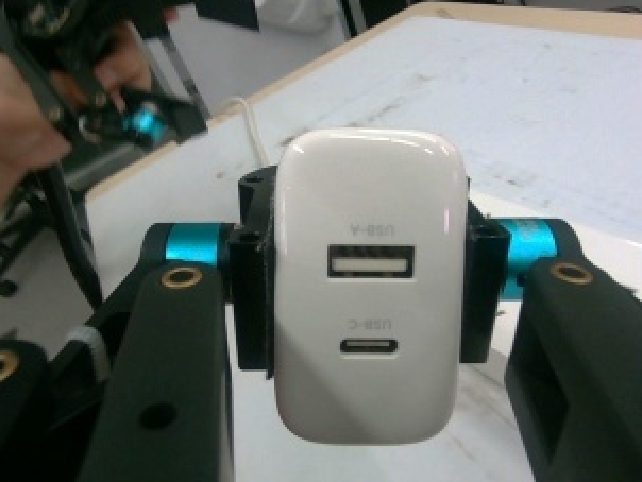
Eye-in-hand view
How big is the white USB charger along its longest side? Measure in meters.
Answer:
0.05 m.
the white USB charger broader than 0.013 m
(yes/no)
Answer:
Yes.
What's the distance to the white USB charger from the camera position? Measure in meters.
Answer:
0.08 m.
